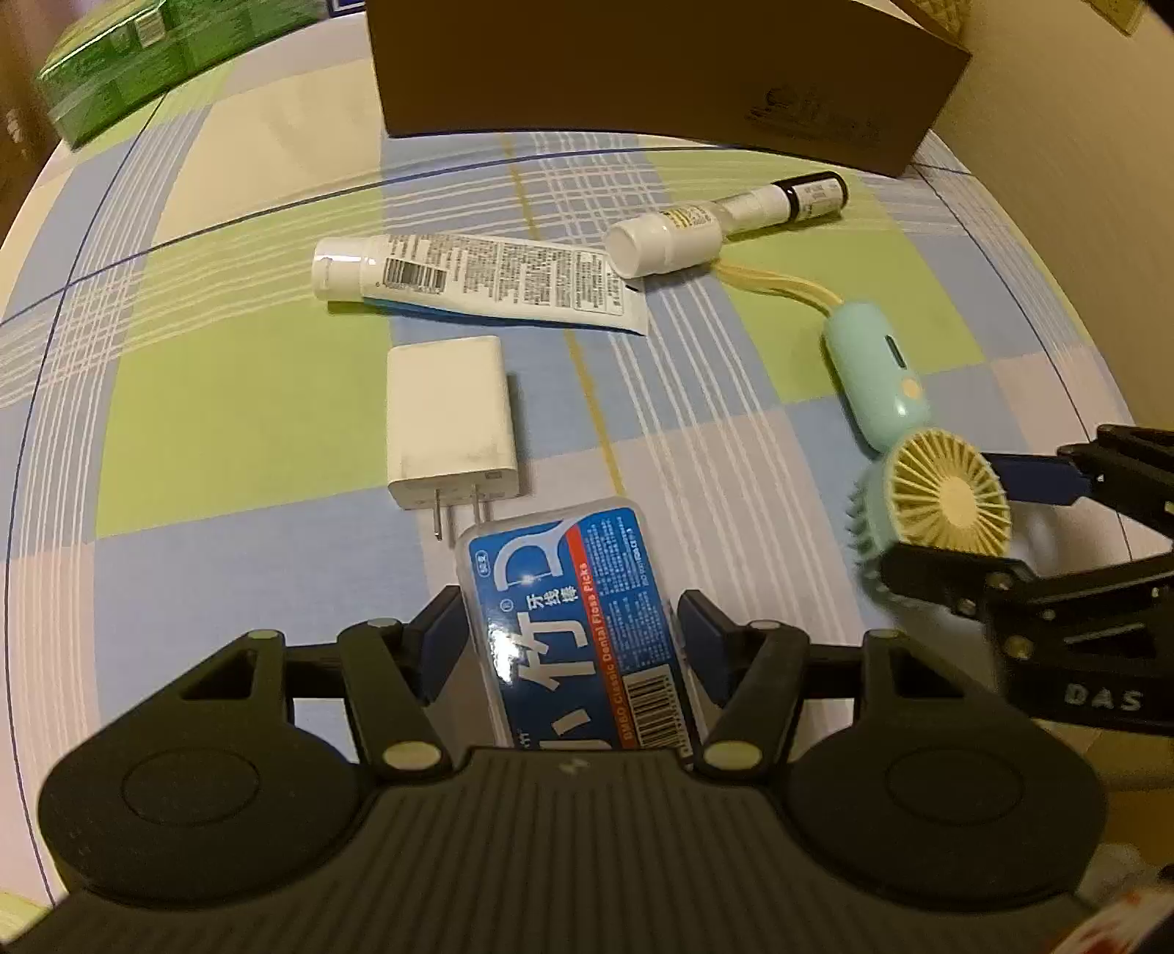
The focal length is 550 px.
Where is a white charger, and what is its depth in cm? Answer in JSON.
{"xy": [450, 425], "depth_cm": 17.0}
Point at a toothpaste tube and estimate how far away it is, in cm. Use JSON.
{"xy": [446, 276], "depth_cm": 20.7}
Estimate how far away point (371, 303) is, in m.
0.211
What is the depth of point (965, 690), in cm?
6.4
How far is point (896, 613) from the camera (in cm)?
17.9
